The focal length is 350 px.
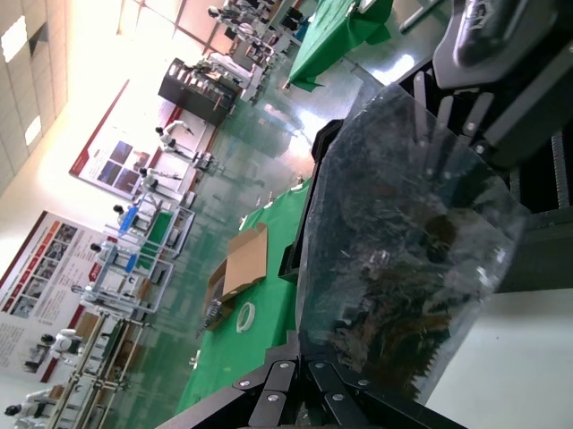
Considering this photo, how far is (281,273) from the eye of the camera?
0.604m

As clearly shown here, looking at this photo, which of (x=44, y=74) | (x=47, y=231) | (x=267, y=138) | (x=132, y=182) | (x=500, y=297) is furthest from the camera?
(x=132, y=182)

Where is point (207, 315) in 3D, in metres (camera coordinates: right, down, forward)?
(-0.281, 0.374, 1.282)

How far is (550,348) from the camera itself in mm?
376

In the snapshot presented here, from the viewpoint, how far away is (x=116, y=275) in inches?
254.72

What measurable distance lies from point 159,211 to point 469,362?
21.767 feet

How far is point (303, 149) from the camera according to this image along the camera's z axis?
351.1 cm

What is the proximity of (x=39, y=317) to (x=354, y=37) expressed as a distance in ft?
24.511

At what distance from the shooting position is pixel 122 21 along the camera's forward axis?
746.5 cm

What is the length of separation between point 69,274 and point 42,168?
2.194 m

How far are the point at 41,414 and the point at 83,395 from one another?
0.746 meters

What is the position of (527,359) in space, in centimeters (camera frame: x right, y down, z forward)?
(27.3, 16.5, 38.8)

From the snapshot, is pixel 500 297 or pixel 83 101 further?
pixel 83 101

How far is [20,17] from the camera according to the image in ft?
16.170

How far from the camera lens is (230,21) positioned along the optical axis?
17.470ft

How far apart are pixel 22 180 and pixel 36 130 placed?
1.010 m

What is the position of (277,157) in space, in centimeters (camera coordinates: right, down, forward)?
(-8.2, -64.3, 410.7)

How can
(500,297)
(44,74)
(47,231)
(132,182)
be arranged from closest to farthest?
(500,297) < (44,74) < (47,231) < (132,182)

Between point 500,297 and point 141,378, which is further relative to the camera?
point 141,378

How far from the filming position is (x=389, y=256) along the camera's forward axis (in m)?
0.214

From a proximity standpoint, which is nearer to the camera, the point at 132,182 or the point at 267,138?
the point at 267,138

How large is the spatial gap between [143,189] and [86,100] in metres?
2.513

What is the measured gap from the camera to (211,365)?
1175mm
